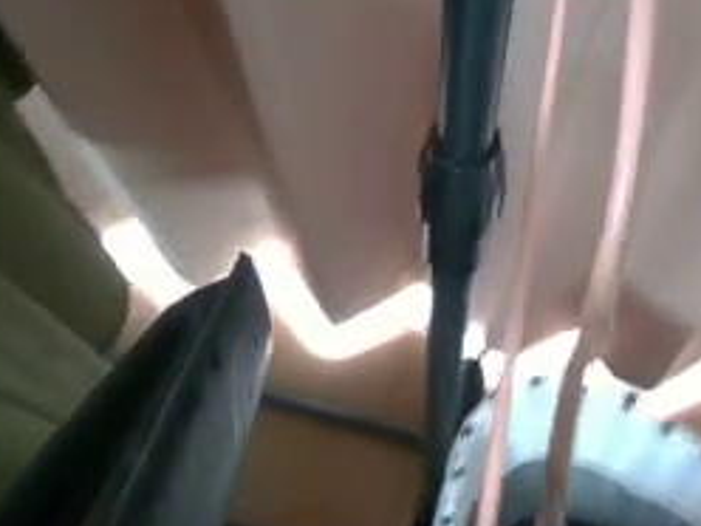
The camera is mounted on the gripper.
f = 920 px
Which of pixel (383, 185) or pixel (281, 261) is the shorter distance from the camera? pixel (383, 185)
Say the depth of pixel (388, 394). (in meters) 1.098m
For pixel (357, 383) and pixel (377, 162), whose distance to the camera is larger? pixel (357, 383)
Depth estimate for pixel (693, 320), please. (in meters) 0.855m
